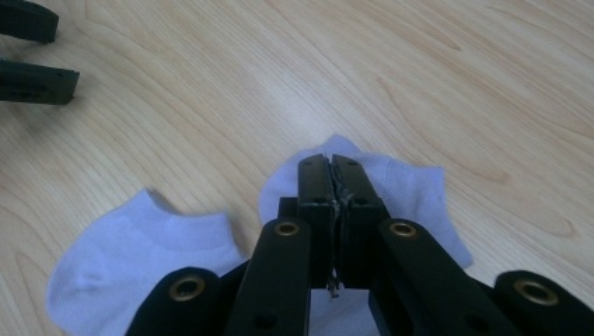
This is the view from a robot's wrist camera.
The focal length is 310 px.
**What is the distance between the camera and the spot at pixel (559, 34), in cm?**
Roughly 21.2 cm

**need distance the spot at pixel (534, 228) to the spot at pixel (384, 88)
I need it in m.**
Roughly 0.117 m

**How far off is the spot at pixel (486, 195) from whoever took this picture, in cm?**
Roughly 17.4 cm

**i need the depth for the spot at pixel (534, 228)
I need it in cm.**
Roughly 16.7 cm

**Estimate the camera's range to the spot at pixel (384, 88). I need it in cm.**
Roughly 19.9 cm

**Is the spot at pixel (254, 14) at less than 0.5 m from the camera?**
Yes

